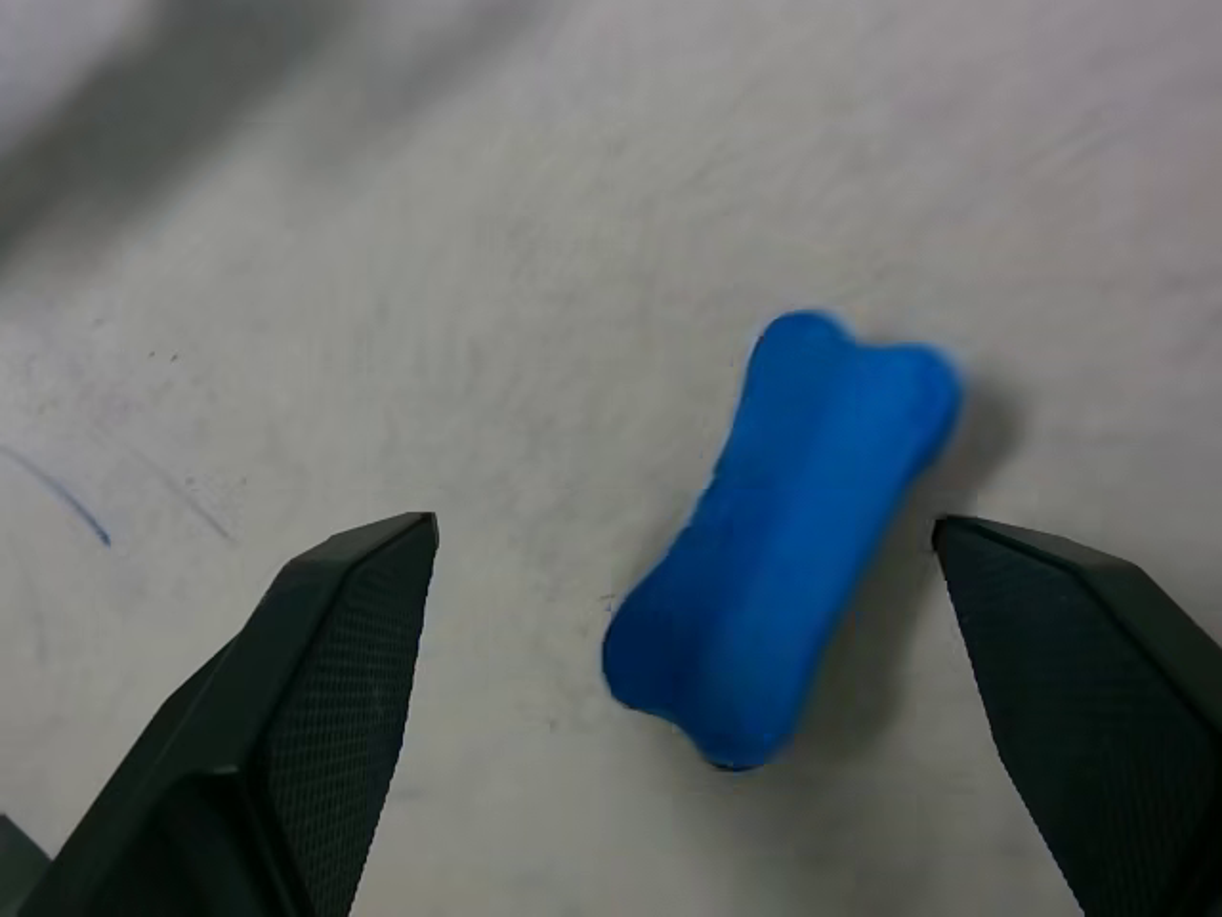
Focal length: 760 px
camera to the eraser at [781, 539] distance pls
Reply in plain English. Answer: The eraser at [781, 539] lies at roughly 11.3 centimeters from the camera.
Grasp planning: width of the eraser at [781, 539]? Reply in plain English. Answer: The eraser at [781, 539] is approximately 2.7 centimeters in width.
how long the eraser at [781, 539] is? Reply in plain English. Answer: The longest side of the eraser at [781, 539] is approximately 6.6 centimeters.
